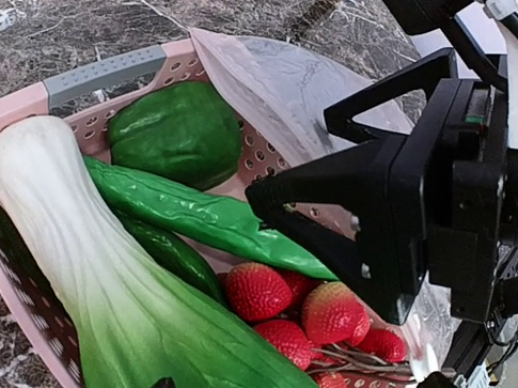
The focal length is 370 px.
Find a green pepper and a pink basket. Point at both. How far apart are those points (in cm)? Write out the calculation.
Green pepper: pixel (222, 222), depth ≈ 21.1 cm
Pink basket: pixel (51, 350), depth ≈ 12.3 cm
Gap in the image plane ≈ 7.9 cm
Depth gap = 21.1 - 12.3 = 8.8 cm
Straight-line distance = sqrt(gap in the image plane^2 + depth gap^2) = sqrt(7.9^2 + 8.8^2) = 11.8 cm
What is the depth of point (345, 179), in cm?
10.4
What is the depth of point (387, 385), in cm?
23.8
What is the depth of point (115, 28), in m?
0.283
